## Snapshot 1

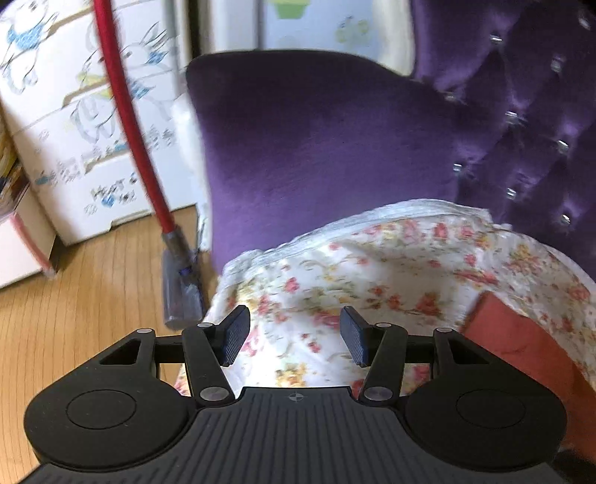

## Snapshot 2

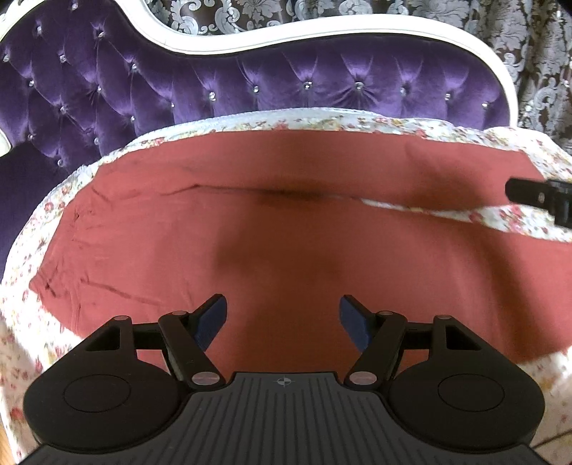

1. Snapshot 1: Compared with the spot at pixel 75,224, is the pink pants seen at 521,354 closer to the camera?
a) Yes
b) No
a
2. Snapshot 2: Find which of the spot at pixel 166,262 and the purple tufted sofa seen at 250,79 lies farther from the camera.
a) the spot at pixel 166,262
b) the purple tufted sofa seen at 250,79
b
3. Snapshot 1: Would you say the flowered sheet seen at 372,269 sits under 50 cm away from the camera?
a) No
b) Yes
b
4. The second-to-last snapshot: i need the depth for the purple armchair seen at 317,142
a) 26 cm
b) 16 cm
a
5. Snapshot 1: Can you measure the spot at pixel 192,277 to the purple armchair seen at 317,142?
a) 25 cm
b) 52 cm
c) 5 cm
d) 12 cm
b
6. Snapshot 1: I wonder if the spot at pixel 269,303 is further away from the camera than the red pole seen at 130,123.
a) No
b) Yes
a
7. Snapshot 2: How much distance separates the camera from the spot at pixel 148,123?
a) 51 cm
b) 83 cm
a
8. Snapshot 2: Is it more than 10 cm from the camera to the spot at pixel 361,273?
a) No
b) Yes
b
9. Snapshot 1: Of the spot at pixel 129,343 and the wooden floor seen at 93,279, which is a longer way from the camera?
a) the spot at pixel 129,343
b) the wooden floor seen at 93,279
b
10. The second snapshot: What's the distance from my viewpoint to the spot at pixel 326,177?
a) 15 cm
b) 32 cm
b
